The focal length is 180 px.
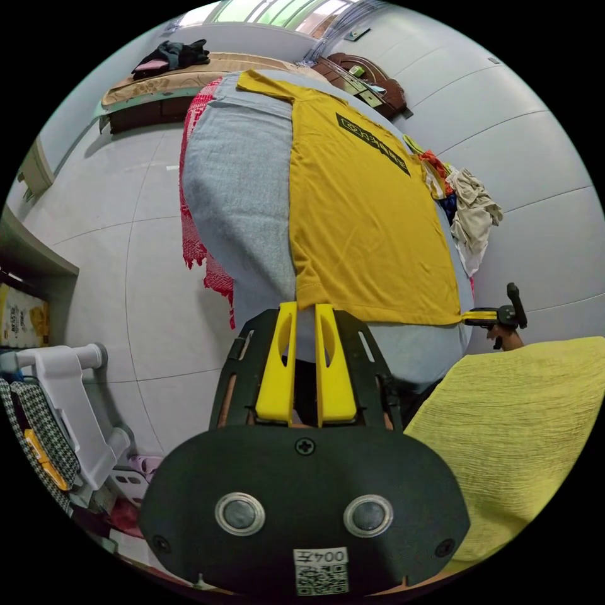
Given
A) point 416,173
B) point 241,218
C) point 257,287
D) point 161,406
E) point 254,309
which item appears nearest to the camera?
point 241,218

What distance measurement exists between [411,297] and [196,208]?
0.35 m

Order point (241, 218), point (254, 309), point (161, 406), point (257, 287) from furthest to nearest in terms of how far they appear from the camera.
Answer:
point (161, 406)
point (254, 309)
point (257, 287)
point (241, 218)

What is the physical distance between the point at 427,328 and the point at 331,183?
1.061 ft

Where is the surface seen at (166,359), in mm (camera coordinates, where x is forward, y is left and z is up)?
(707, 695, -252)

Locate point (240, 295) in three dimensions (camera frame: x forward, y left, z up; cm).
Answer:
(25.5, 9.6, 2.1)

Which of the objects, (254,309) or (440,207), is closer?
(254,309)

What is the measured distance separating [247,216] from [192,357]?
33.83 inches

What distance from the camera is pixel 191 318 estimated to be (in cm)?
79.4

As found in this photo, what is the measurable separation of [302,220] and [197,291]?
33.01 inches

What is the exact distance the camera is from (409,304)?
0.921 feet

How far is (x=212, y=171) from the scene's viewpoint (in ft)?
0.50

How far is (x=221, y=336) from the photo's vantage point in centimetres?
85.5

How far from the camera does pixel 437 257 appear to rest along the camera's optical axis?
0.39 metres

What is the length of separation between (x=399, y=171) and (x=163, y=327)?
1.17 metres

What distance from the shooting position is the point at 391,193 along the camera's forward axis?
328 mm

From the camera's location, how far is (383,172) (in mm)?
336

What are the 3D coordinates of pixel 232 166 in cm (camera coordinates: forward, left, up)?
(16.6, 8.8, 17.5)

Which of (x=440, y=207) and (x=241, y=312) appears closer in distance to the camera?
(x=241, y=312)

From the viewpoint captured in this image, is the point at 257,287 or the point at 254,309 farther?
the point at 254,309

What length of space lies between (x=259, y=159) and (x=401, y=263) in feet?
0.93

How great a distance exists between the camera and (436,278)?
36.4 centimetres

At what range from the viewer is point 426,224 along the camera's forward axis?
403 mm
